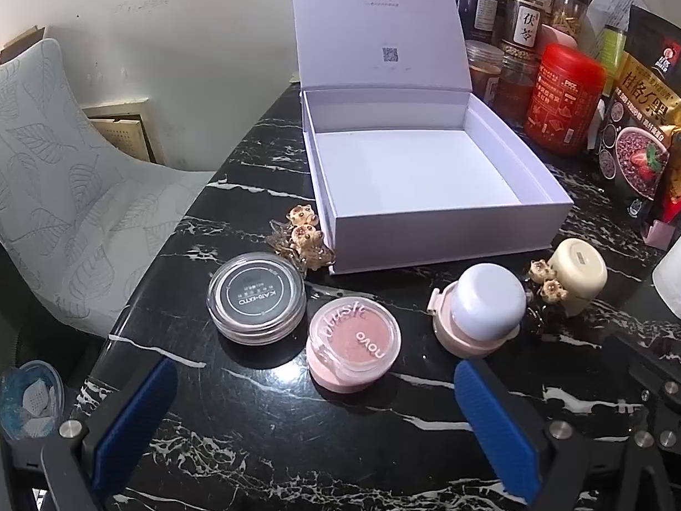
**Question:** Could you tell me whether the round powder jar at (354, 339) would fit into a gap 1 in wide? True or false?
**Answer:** false

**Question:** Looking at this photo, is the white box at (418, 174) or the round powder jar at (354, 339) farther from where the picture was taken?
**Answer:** the white box

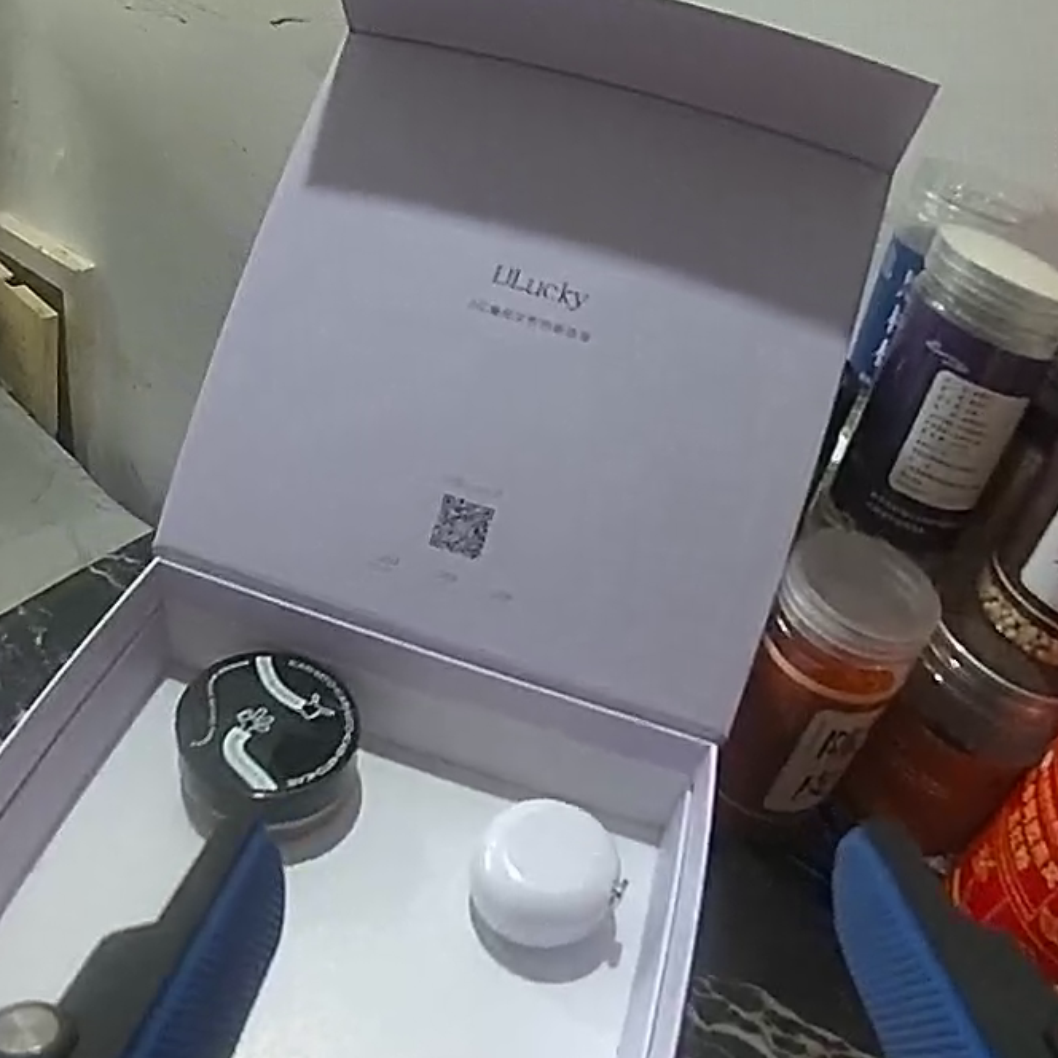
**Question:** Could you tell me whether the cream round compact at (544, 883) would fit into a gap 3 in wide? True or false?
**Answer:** true

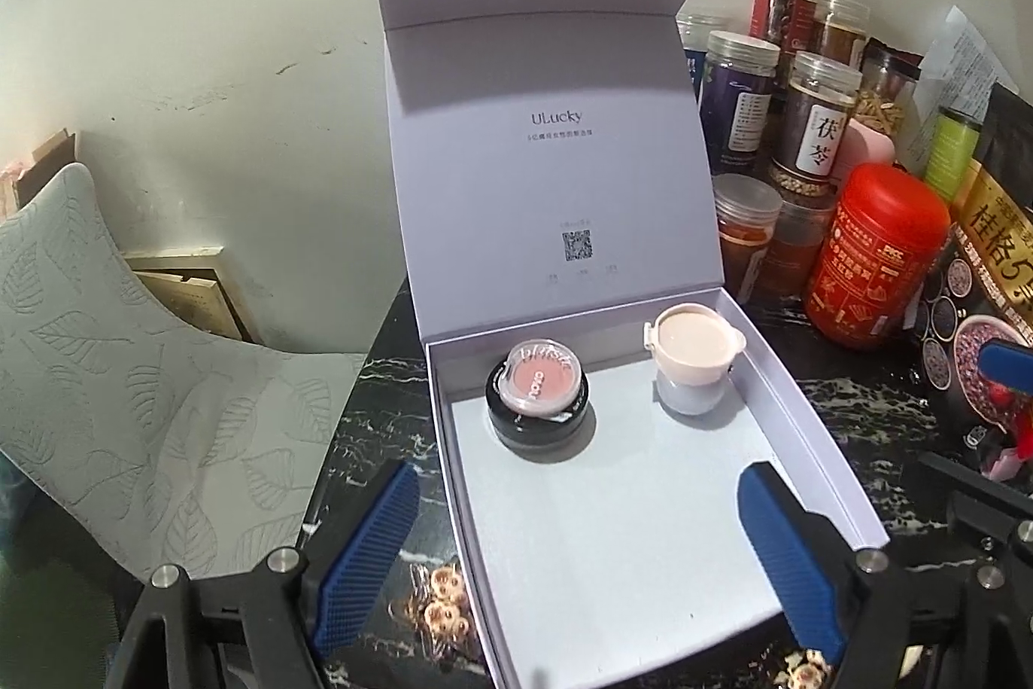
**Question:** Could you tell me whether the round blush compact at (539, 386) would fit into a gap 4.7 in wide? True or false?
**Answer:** true

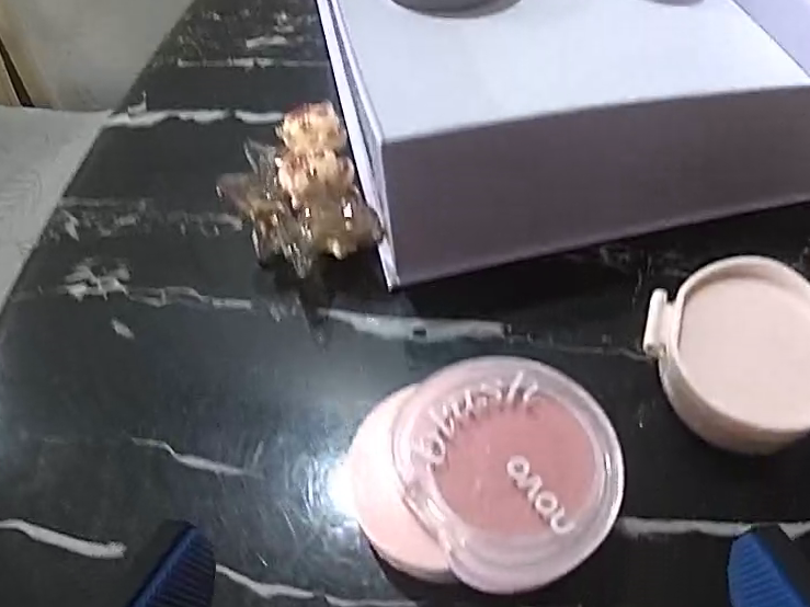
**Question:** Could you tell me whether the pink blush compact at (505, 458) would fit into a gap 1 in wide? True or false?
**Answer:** false

